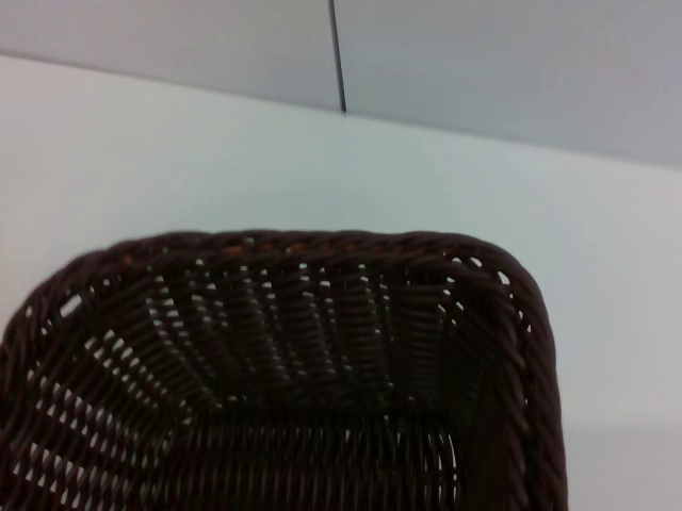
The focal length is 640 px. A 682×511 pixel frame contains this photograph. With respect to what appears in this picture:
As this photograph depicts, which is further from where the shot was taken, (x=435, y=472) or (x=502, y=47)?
(x=502, y=47)

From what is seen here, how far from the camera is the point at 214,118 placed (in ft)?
1.489

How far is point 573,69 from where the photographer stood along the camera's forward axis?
35.7cm

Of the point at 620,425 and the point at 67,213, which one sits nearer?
the point at 620,425

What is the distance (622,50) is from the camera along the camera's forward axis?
339 millimetres

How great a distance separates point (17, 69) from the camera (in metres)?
0.500

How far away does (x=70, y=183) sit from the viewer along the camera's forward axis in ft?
1.390

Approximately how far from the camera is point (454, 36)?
0.367m

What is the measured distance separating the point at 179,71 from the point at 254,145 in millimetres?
85

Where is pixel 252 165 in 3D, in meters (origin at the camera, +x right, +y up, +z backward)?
(-0.063, 0.060, -0.425)

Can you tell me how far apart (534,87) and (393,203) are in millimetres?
105

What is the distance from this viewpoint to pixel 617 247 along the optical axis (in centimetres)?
37.1

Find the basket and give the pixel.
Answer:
[320,246]

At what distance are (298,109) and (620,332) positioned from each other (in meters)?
0.254

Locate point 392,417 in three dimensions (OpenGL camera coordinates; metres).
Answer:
(0.021, -0.077, -0.311)

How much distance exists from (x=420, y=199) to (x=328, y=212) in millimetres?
57

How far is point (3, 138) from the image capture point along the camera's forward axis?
17.84 inches

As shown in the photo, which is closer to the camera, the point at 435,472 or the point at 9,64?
the point at 435,472
